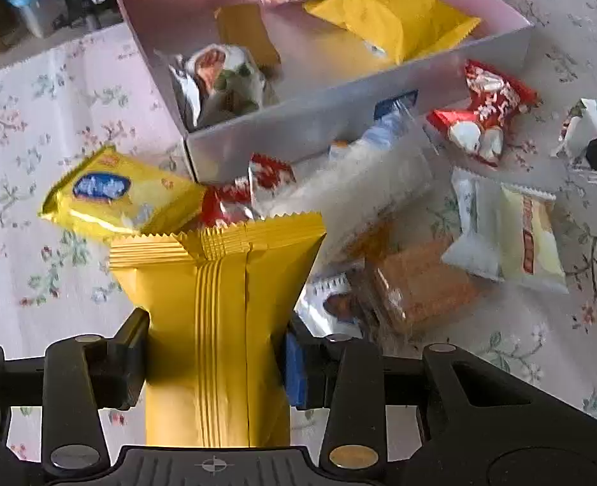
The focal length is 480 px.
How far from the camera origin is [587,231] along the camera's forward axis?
0.24m

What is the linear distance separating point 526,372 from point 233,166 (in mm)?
184

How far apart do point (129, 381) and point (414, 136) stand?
0.20m

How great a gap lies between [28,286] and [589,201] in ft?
1.08

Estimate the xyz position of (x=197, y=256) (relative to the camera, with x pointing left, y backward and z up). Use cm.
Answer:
(2.8, -12.9, -0.4)

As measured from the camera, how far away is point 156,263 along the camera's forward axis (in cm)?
12.7

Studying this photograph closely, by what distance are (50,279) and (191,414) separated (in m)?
0.16

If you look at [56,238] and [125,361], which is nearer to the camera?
[125,361]

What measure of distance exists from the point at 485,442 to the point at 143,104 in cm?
30.3

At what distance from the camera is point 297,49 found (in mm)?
333

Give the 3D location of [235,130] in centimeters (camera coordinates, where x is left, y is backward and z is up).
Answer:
(3.1, -23.0, 5.6)

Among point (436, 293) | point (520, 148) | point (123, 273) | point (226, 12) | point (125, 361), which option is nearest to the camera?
point (125, 361)

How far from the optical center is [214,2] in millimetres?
360

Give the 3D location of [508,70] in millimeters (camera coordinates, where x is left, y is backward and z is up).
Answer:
(-153, -297, 116)

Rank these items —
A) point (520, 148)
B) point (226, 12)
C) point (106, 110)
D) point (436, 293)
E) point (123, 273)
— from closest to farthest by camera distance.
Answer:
point (123, 273)
point (436, 293)
point (520, 148)
point (106, 110)
point (226, 12)

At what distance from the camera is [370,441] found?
6.8cm

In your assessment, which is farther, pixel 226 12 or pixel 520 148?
pixel 226 12

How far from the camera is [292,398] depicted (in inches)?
4.27

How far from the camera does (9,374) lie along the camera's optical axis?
81 millimetres

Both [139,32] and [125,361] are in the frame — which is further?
[139,32]

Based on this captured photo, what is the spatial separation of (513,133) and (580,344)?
0.469 feet

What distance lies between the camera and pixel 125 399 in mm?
98

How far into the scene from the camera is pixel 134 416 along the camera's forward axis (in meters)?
0.20
